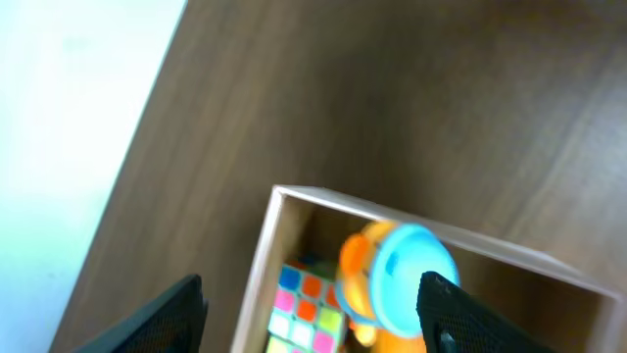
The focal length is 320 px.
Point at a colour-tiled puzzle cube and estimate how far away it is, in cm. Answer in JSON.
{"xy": [306, 327], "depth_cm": 24.2}
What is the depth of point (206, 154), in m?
0.35
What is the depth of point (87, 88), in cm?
33.6
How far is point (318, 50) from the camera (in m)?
0.31
